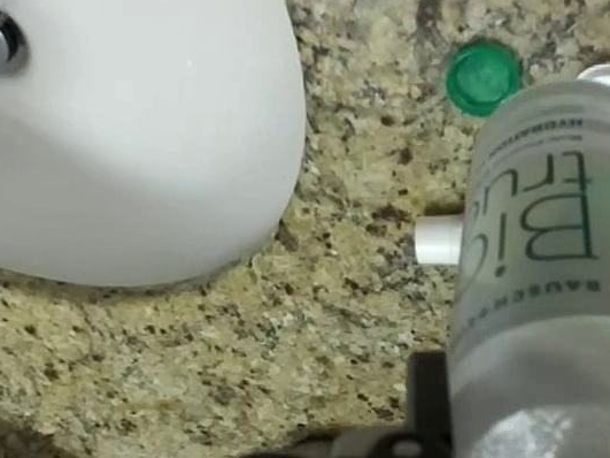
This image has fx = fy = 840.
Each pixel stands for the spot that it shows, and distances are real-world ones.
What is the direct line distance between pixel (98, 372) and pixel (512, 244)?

0.437 m

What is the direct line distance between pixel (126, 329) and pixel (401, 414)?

0.174 m

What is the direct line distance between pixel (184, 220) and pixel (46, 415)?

0.207 m

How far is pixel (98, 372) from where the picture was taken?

0.561 m

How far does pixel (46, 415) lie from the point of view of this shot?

0.603 m

